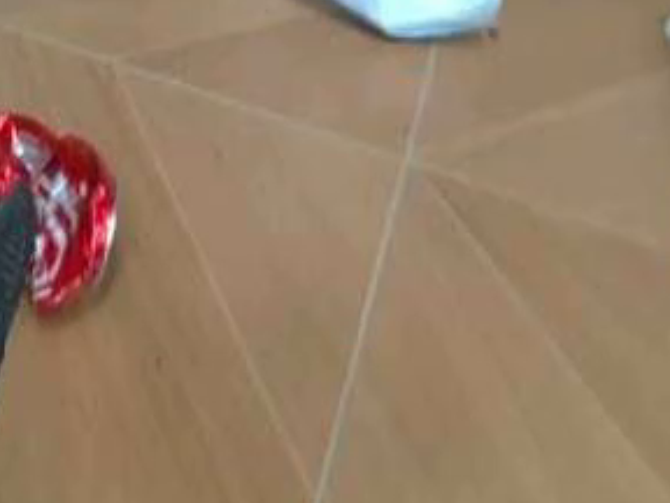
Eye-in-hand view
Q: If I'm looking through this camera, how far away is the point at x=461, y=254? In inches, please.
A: 17 inches
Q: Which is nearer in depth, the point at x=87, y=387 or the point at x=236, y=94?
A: The point at x=87, y=387
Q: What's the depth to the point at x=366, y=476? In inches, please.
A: 14 inches
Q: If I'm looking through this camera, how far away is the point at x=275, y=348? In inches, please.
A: 15 inches
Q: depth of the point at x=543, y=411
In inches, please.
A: 15 inches
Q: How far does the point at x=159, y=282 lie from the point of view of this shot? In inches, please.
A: 16 inches
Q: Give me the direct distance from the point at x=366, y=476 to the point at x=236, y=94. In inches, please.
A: 9 inches
